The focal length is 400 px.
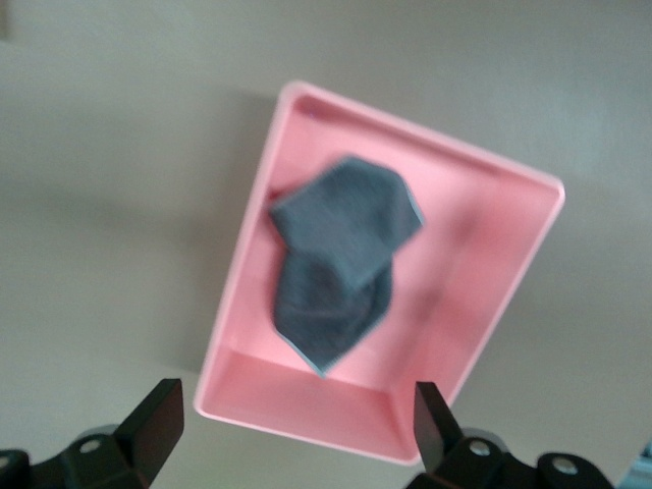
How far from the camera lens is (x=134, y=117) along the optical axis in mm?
390

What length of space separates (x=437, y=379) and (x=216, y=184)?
31.4cm

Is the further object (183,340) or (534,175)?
(183,340)

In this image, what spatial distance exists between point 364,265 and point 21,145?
1.204 ft

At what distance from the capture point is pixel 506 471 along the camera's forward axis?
3.88 inches

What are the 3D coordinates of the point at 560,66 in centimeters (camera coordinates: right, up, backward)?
(23.1, 17.8, -38.8)

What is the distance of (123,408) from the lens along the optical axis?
503mm

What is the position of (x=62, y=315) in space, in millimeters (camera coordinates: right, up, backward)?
(-311, -81, -457)

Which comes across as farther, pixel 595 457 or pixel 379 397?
pixel 595 457

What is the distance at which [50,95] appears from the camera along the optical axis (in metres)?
0.380

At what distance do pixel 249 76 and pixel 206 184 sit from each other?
0.385 feet

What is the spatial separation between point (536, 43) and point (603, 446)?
545mm

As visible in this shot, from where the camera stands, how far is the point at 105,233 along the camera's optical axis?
0.427 meters

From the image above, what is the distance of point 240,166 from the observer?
411 millimetres

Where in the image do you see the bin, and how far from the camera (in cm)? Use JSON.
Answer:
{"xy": [306, 413], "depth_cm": 43.4}

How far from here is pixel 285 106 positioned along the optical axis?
12.30 inches

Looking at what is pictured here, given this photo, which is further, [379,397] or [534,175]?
[379,397]

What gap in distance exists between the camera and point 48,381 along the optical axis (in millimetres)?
486
